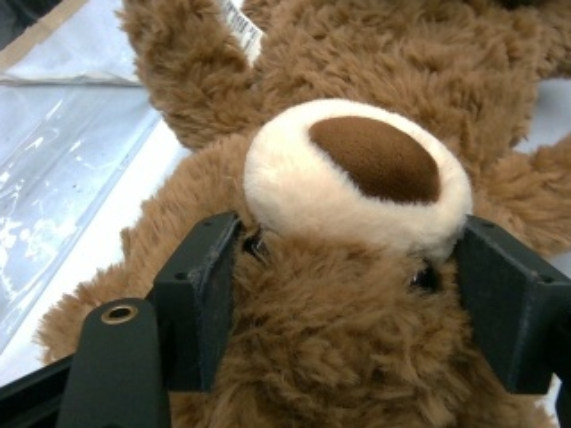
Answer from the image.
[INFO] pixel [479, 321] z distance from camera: 8.4 cm
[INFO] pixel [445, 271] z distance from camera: 9.2 cm
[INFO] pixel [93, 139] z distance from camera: 30.8 cm
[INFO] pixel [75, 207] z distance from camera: 26.7 cm
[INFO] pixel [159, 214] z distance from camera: 11.9 cm
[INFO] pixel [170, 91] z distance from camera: 17.6 cm
